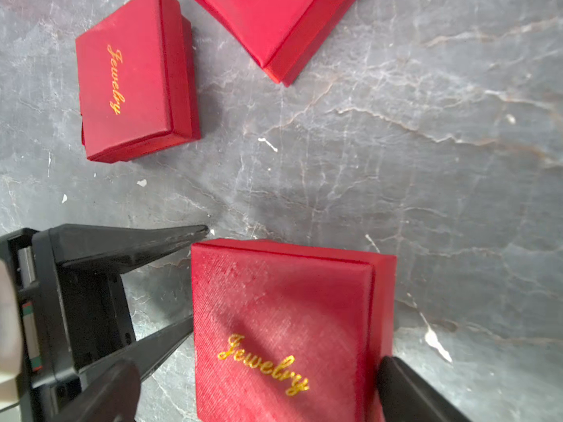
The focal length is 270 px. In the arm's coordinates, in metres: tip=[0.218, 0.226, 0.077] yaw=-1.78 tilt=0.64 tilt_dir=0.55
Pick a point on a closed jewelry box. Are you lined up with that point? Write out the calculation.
Closed jewelry box: pixel (280, 332)
Spot straight below the gripper: (271, 357)
Offset right in the image ≈ 0.004 m
Offset up in the image ≈ 0.010 m
Image right, in the arm's axes = (cos(yaw), sin(yaw)) = (cos(-1.78), sin(-1.78)) = (-0.208, -0.978)
Image up, in the arm's axes = (-sin(yaw), cos(yaw)) = (0.978, -0.208)
Move = offset right × image right + offset up × image up = 0.004 × (-0.208, -0.978) + 0.010 × (0.978, -0.208) = (0.009, -0.006) m
New position = tip + move = (0.218, 0.226) + (0.009, -0.006) = (0.227, 0.220) m
Distance to move = √(0.009² + (-0.006)²) = 0.011 m
Lined up (within 0.02 m)? 0.011 < 0.02, so yes
